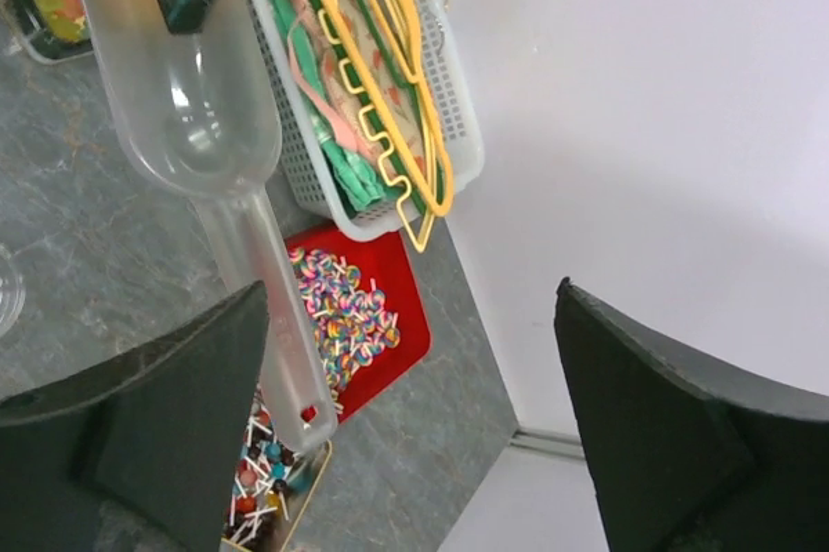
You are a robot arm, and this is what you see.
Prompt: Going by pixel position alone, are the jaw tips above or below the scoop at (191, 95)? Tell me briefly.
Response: In the photo, the jaw tips are below the scoop at (191, 95).

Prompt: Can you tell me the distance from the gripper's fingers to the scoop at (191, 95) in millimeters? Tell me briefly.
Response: I'd put it at 131 millimetres.

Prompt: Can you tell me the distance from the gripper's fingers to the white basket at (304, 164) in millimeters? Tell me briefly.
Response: I'd put it at 396 millimetres.

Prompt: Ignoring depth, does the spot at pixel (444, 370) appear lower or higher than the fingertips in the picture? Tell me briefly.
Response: The spot at pixel (444, 370) is lower in the picture.

